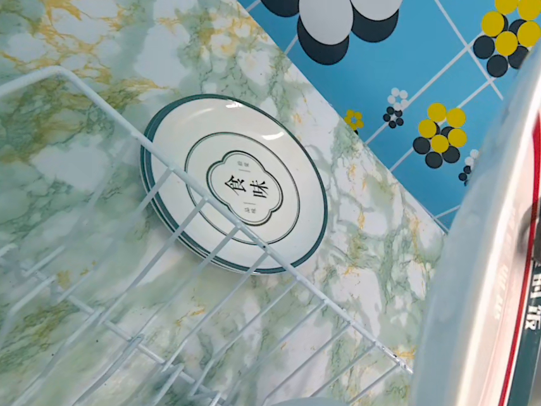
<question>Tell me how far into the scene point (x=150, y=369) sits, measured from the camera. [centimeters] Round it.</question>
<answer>34 centimeters</answer>
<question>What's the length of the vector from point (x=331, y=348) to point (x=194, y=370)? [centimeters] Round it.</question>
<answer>13 centimeters</answer>
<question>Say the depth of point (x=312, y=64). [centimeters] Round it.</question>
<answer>65 centimeters</answer>
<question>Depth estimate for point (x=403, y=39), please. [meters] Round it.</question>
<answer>0.56 meters</answer>
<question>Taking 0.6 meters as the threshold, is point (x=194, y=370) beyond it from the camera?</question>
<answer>no</answer>
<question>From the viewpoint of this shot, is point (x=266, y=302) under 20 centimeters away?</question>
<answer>no</answer>
